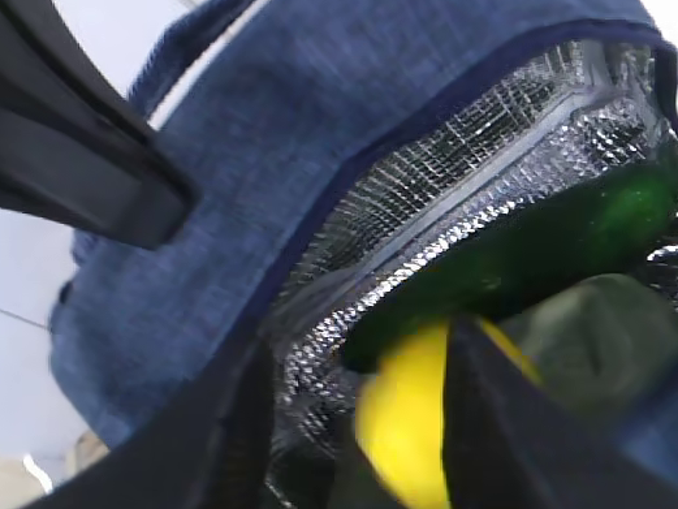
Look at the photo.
Operator: The point at <11, 324> vs the point at <95, 300>: how much deeper into the scene is the first?
[A] 1.563 metres
[B] 0.770 metres
[C] 0.379 metres
[D] 0.186 metres
Robot: [A]
Operator: Find the depth of the point at <33, 344>.
[A] 1.810 metres
[B] 3.594 metres
[C] 2.551 metres
[D] 5.066 metres
Robot: [A]
Operator: How much extra depth does the point at <164, 13> have over the point at <323, 272>?
[A] 1.209 metres
[B] 0.830 metres
[C] 0.569 metres
Robot: [B]
Operator: What's the z-distance of the point at <568, 486> from the camera?
[A] 0.110 metres
[B] 0.176 metres
[C] 0.043 metres
[D] 0.069 metres
Robot: [D]
Operator: How far back from the lens is the point at <562, 474>?
[A] 0.071 metres
[B] 0.035 metres
[C] 0.142 metres
Robot: [A]
